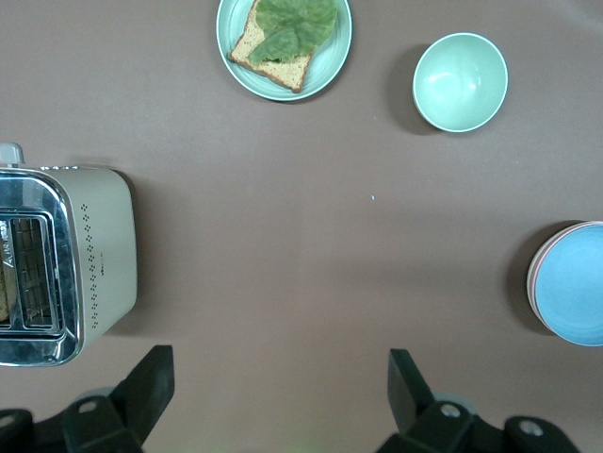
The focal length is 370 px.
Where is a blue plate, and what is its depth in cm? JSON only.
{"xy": [575, 284], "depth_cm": 60.0}
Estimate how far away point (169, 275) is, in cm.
62.5
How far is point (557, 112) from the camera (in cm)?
57.6
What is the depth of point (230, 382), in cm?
66.0
